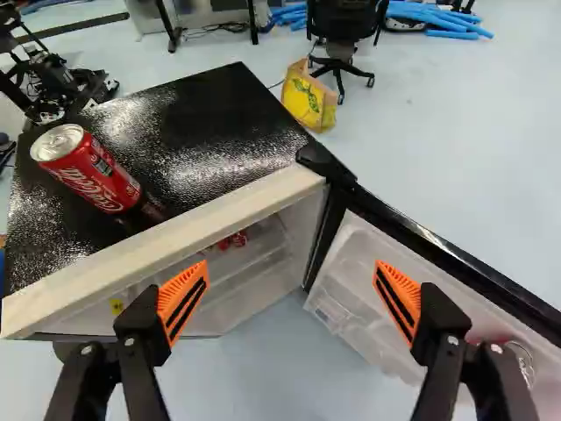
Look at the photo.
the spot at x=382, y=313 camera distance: 0.399m
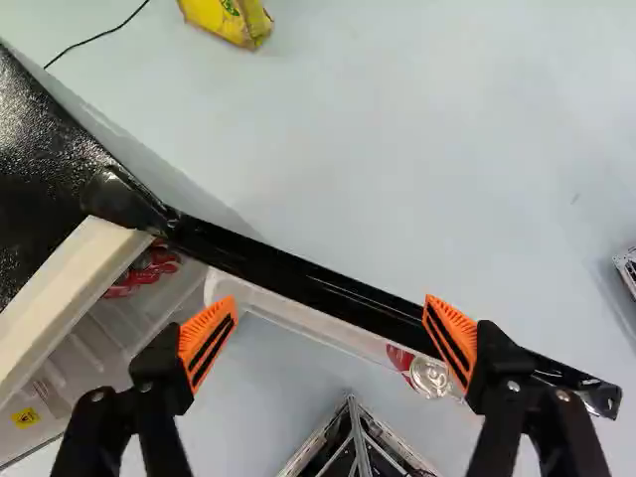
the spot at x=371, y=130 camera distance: 1.139m
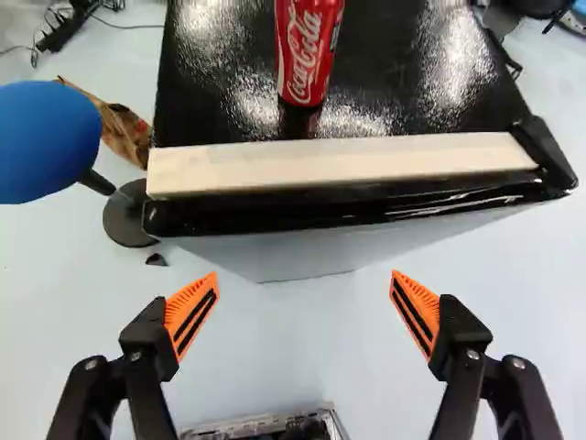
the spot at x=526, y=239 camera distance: 1.164m
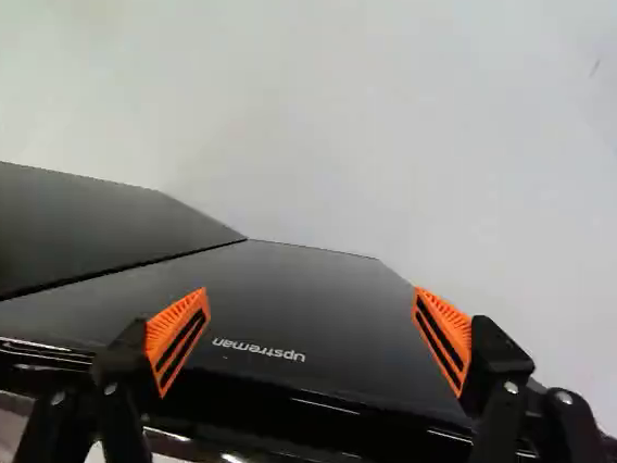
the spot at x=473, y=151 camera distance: 0.901m
